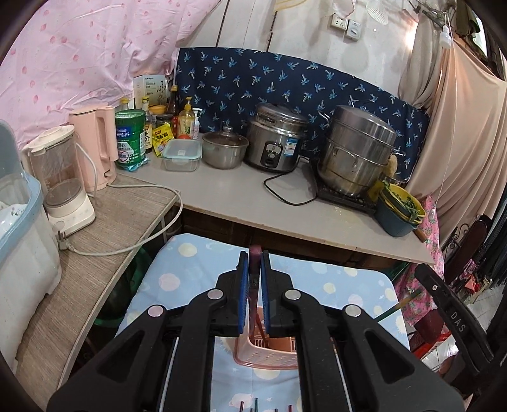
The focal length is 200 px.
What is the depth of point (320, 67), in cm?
73.8
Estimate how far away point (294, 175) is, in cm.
86.6
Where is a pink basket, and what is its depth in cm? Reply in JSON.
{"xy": [266, 350], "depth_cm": 18.7}
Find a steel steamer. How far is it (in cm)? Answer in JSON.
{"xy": [356, 149], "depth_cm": 60.3}
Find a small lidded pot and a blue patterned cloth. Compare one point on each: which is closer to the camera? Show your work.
Small lidded pot: at (224, 149), depth ≈ 70.7 cm
Blue patterned cloth: at (285, 76), depth ≈ 79.7 cm
Comparison: 70.7 < 79.7
Closer: small lidded pot
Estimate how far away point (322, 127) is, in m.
0.928
